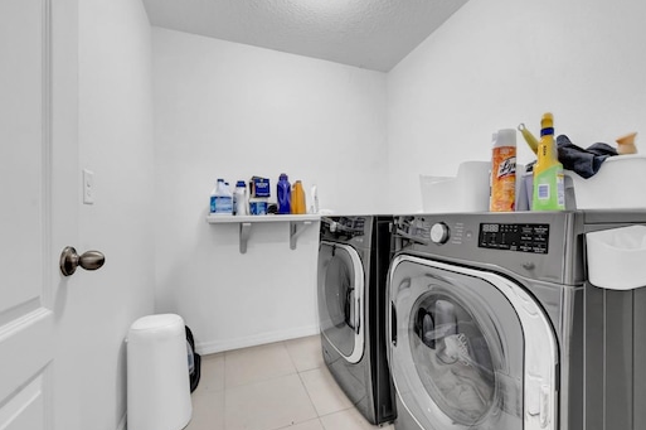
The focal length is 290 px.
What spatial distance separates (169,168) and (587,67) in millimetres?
2538

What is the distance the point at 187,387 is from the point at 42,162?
1.39 meters

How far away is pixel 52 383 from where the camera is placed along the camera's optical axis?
2.13 ft

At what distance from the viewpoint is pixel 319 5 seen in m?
1.91

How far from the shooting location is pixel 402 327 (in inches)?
46.9

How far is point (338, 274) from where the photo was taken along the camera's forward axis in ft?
5.73

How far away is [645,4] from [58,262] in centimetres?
210

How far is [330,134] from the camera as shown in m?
2.64

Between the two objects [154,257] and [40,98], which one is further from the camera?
[154,257]

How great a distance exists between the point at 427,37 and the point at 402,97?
50 centimetres

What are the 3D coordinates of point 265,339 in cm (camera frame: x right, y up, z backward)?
(-46, -101, -244)

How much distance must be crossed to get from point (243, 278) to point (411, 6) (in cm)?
230

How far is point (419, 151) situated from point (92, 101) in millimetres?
2085

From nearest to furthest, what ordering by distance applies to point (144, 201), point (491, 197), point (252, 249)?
point (491, 197)
point (144, 201)
point (252, 249)

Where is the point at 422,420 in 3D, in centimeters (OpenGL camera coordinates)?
(38, -78, -111)

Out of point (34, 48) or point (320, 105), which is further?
point (320, 105)

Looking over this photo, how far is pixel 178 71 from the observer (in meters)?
2.23

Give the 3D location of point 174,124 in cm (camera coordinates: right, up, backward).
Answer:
(-108, 67, -222)

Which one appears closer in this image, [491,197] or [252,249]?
[491,197]

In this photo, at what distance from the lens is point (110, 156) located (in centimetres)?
137

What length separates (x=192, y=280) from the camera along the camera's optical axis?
2.26 metres

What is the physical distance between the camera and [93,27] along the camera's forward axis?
4.02 feet

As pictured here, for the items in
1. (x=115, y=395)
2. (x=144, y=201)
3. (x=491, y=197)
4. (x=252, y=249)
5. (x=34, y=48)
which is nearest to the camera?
(x=34, y=48)
